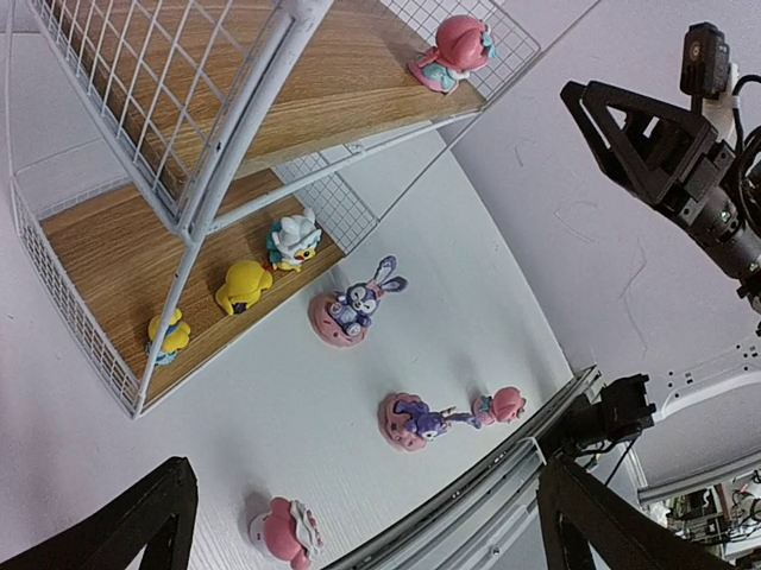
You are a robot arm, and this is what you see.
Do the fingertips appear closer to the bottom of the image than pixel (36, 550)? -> no
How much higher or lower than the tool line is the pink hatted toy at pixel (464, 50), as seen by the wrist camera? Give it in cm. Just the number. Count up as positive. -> 12.2
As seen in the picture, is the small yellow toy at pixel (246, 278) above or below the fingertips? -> above
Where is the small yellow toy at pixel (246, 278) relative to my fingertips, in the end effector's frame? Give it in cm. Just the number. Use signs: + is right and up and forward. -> [-10.0, -4.9, 22.8]
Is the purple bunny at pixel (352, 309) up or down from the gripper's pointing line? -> down
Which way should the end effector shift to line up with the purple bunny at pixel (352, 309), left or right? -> left
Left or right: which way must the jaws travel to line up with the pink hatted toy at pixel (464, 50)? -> right
